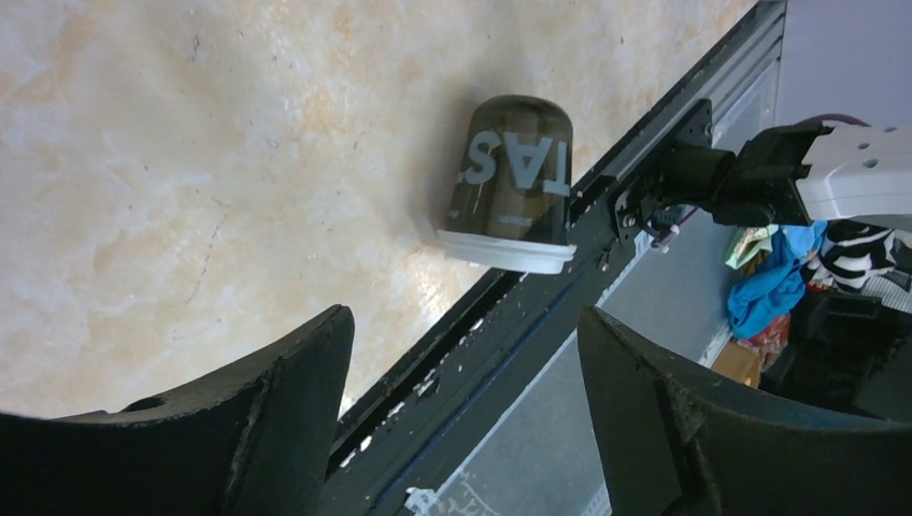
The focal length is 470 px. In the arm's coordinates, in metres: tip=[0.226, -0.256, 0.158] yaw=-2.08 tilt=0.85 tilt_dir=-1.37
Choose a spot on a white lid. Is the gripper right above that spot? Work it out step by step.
White lid: at (514, 255)
Going straight down, the gripper lands at: (288, 222)
Error right in the image ~ 0.102 m
Error up in the image ~ -0.023 m
Image right, in the arm's axes = (cos(yaw), sin(yaw)) = (cos(-2.08), sin(-2.08)) = (-0.487, -0.873)
Image up, in the arm's axes = (-sin(yaw), cos(yaw)) = (0.873, -0.487)
Move = error right * image right + error up * image up = 0.102 * (-0.487, -0.873) + (-0.023) * (0.873, -0.487) = (-0.070, -0.078) m
New position = tip + move = (0.226, -0.256) + (-0.070, -0.078) = (0.156, -0.334) m
Distance to move = sqrt((-0.070)**2 + (-0.078)**2) = 0.105 m
Lined up (within 0.02 m)? 0.105 >= 0.02, so no
